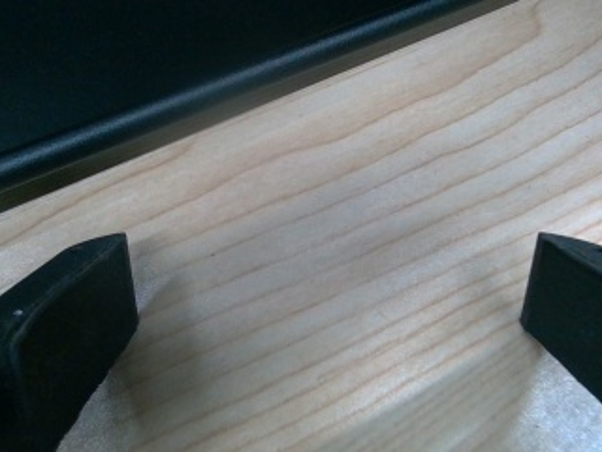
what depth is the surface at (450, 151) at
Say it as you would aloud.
five inches

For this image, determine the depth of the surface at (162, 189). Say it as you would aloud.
five inches

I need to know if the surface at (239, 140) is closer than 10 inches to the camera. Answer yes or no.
yes

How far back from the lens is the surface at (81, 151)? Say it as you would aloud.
five inches

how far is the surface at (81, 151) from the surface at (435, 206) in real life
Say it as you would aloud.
four inches

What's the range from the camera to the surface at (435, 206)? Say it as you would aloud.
five inches

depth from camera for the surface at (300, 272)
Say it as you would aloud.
five inches

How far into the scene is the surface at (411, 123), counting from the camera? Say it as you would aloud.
five inches

